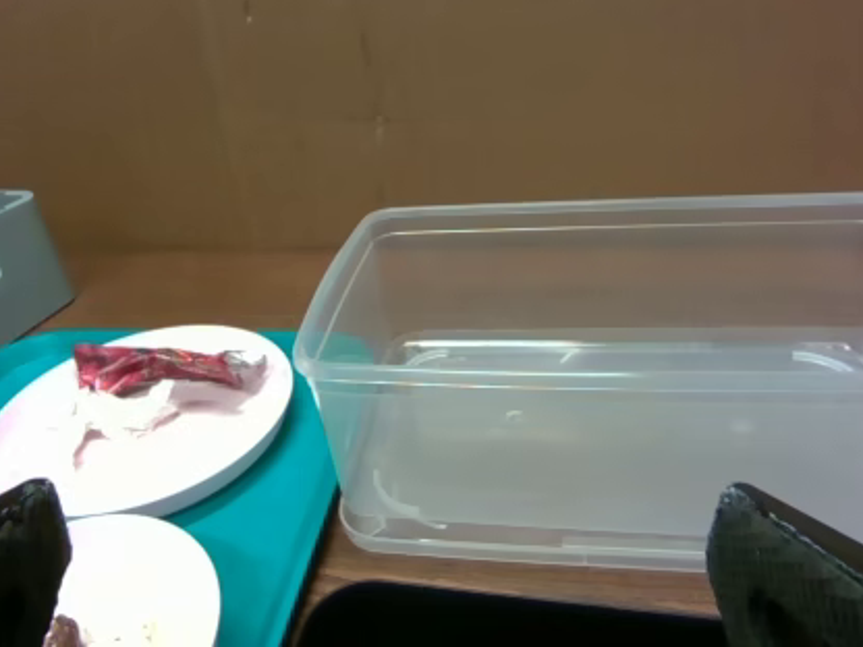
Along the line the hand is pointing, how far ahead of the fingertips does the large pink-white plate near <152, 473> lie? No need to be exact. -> 9 in
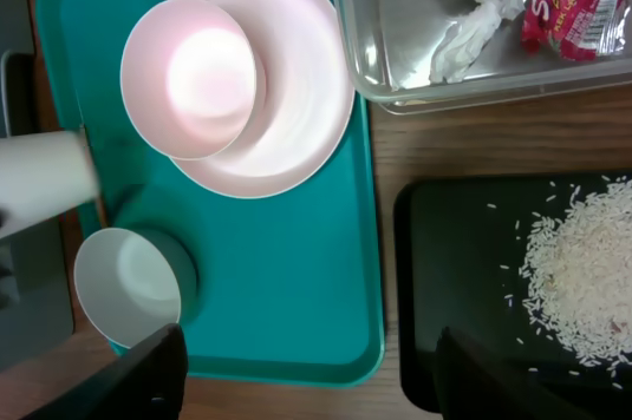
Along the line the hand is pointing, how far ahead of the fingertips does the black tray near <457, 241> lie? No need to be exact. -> 8 in
